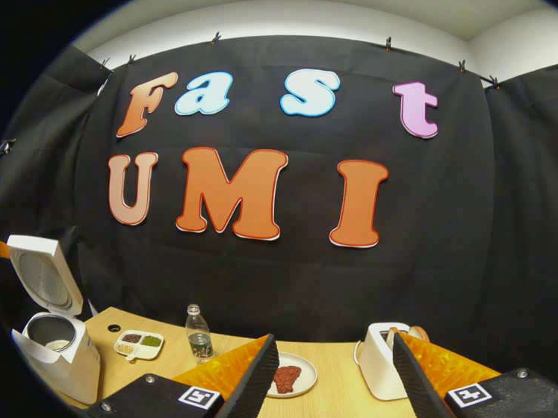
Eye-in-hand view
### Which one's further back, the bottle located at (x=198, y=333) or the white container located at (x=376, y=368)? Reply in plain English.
It would be the bottle.

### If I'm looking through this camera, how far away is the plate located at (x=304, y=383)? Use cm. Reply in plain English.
About 44.1 cm from the camera.

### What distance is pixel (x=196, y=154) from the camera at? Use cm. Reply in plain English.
Around 77.9 cm.

